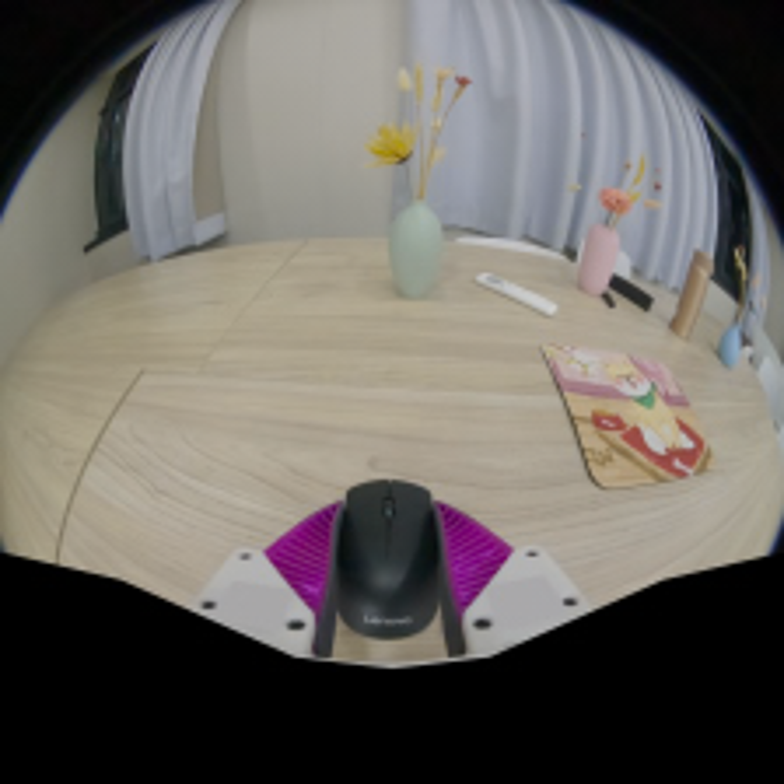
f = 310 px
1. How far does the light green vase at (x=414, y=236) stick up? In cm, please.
Its top is 12.5 cm up.
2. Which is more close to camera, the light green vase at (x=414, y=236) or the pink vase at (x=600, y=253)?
The light green vase is in front.
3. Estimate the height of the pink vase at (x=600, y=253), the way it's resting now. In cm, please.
Its top is 14.5 cm up.
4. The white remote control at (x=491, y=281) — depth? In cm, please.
The camera is 45.8 cm from the white remote control at (x=491, y=281).
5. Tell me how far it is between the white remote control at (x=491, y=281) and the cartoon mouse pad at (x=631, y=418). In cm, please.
That's roughly 30.5 cm.
